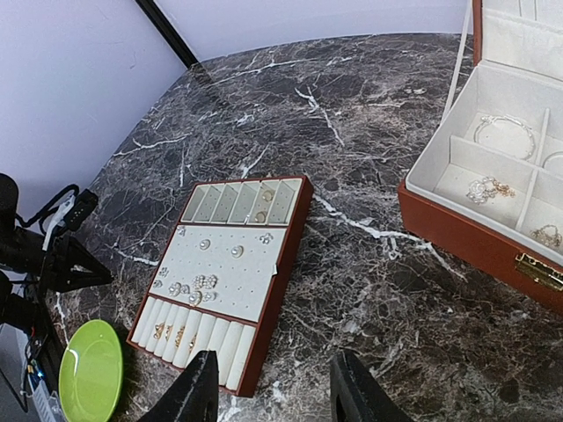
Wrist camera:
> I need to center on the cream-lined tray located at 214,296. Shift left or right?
Left
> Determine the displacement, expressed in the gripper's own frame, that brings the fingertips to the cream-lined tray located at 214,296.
2.1 inches to the left, 3.7 inches down, 5.6 inches forward
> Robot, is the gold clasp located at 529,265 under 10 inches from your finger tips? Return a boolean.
True
